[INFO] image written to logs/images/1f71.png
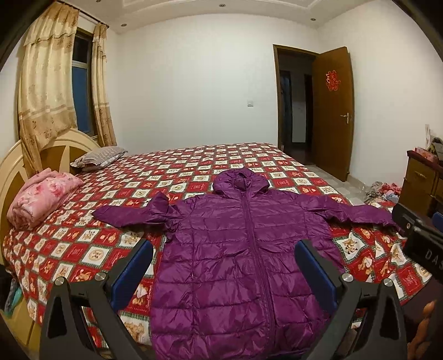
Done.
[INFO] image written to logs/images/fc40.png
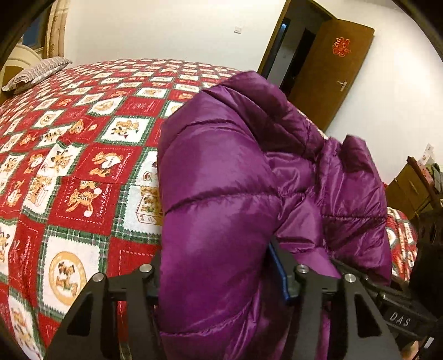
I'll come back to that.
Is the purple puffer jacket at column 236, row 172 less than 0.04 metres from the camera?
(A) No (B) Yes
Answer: A
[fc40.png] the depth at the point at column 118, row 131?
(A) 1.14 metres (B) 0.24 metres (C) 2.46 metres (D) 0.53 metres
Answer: B
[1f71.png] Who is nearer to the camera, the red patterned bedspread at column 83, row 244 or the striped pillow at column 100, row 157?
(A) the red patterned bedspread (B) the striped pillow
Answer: A
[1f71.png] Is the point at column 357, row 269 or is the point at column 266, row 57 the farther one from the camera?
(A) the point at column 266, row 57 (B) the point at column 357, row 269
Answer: A
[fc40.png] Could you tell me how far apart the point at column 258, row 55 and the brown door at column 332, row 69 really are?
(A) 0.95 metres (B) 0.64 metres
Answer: A
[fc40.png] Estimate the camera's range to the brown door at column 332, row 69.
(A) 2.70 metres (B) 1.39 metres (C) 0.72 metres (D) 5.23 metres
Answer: B
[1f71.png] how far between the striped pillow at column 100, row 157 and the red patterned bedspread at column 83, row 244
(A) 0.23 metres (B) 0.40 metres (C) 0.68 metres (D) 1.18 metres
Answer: D
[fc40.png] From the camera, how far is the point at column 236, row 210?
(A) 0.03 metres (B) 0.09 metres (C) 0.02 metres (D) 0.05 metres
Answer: B
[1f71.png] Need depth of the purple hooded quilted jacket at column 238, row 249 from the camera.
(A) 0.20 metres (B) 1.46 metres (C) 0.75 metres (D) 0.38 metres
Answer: D
